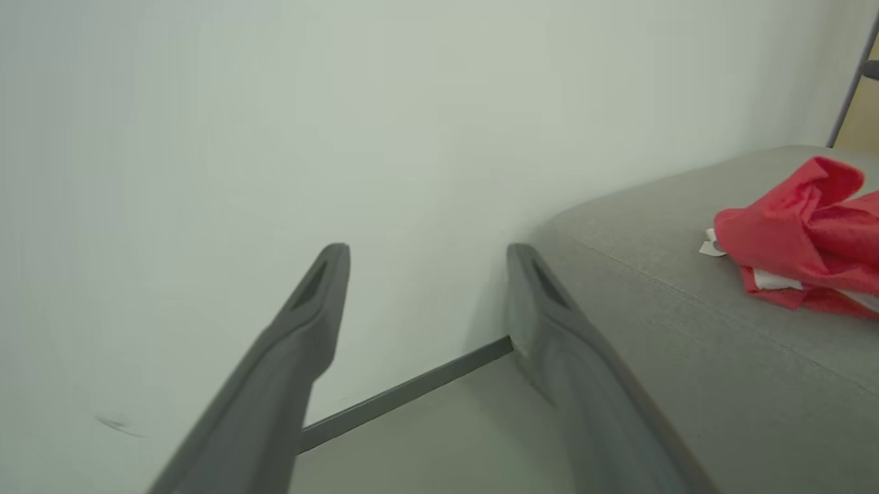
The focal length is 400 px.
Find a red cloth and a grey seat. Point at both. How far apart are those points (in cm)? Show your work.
Red cloth: pixel (869, 243), depth ~ 31.1 cm
Grey seat: pixel (811, 414), depth ~ 32.4 cm
Difference across the image ~ 15.3 cm
Depth difference = 32.4 - 31.1 = 1.3 cm
Distance = sqrt(difference across the image**2 + depth difference**2) = sqrt(15.3**2 + 1.3**2) = 15.4 cm
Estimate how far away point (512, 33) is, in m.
0.489
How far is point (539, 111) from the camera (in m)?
0.567
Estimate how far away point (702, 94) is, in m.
0.778
